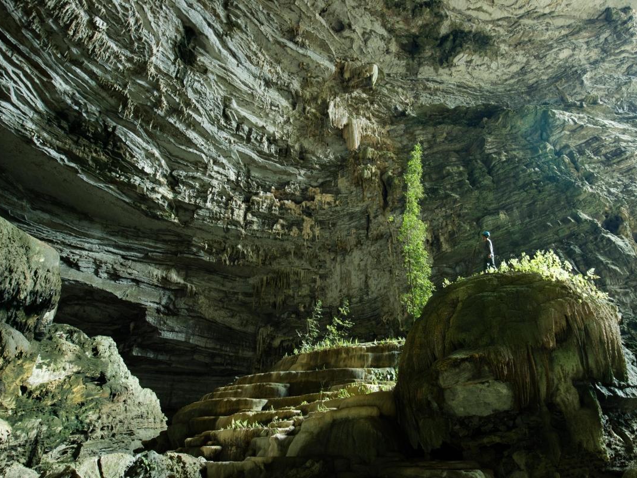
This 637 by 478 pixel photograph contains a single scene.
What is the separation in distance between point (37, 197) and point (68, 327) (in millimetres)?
7210

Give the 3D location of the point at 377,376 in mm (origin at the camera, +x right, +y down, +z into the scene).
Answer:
(1259, 2937, 8977)

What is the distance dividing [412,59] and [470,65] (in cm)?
353

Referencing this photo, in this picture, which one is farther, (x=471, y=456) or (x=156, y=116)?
(x=156, y=116)

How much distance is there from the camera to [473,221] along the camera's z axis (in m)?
20.3

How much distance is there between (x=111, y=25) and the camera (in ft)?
53.2

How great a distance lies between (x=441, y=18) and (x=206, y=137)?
16281 millimetres

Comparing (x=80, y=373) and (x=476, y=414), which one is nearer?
(x=476, y=414)

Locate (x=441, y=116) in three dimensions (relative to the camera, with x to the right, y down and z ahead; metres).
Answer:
(7.35, -7.29, 24.86)

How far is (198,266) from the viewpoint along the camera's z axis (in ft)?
65.9

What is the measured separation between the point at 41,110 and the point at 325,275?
13497 millimetres

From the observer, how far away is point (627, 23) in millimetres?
24137

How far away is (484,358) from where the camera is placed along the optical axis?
206 inches

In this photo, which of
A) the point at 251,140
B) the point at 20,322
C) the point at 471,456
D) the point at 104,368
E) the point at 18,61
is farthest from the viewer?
the point at 251,140

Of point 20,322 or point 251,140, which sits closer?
point 20,322

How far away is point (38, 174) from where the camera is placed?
15.9 m

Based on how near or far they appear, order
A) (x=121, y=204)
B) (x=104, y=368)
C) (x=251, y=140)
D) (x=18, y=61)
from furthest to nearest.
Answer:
(x=251, y=140)
(x=121, y=204)
(x=18, y=61)
(x=104, y=368)

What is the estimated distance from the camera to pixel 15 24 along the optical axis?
1408cm

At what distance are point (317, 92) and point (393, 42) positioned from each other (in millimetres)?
6767

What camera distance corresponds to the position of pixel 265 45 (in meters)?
21.7

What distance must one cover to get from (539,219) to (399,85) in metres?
11.9

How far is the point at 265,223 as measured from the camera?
2079cm

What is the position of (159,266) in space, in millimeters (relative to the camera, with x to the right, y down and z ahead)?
(-7183, 1231, 19329)
